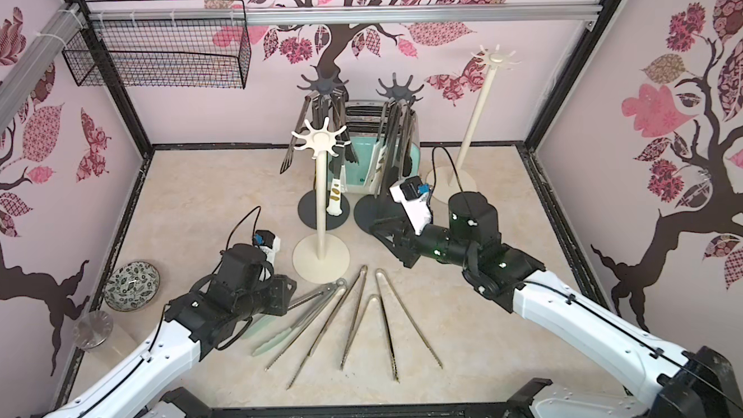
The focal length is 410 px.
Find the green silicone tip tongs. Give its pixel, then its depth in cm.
(266, 334), 87.5 cm
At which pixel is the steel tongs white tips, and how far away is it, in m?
(375, 174), 0.865 m
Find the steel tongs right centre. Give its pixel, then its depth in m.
(379, 274), 0.965 m
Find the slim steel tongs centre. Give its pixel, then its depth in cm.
(355, 309), 89.4 cm
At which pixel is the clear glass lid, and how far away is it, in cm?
(92, 329), 73.1 cm
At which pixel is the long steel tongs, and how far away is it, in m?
(341, 288), 0.938 m
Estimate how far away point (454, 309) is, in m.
0.914
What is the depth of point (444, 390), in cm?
81.1
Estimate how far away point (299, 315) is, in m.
0.890
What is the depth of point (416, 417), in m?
0.784
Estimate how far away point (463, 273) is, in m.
0.611
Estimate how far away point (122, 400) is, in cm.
45.7
